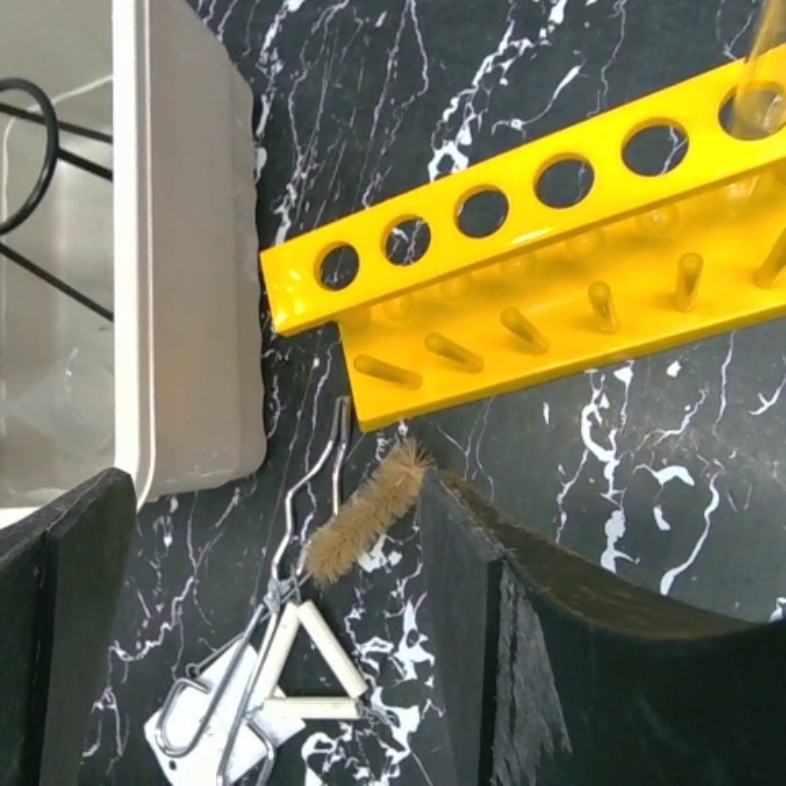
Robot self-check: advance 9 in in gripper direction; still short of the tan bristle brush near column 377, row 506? no
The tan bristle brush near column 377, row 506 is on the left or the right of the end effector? right
